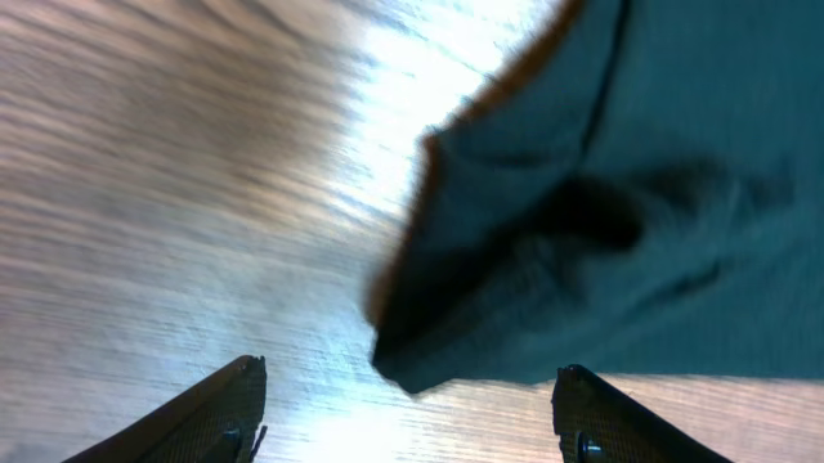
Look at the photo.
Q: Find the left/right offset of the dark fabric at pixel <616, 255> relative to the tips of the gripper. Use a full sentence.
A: Seen from the wrist camera, the dark fabric at pixel <616, 255> is offset from the fingertips by 2.6 in to the right.
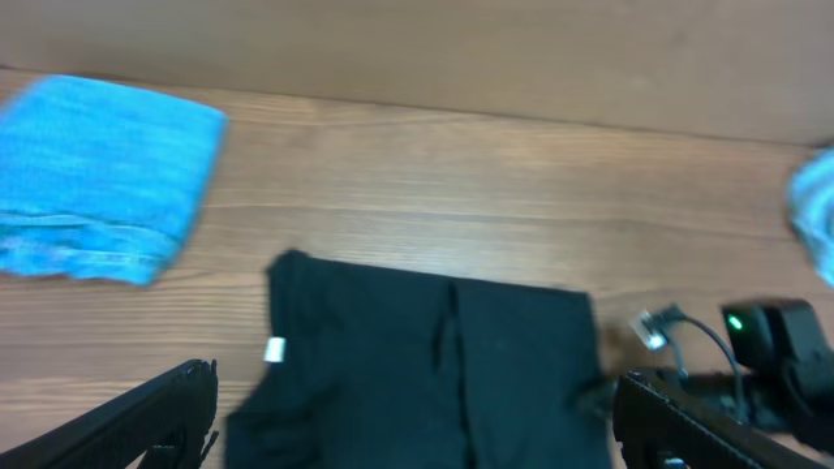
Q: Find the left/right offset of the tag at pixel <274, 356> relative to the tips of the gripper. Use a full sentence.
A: Seen from the wrist camera, the tag at pixel <274, 356> is offset from the fingertips by 6.4 in to the left.
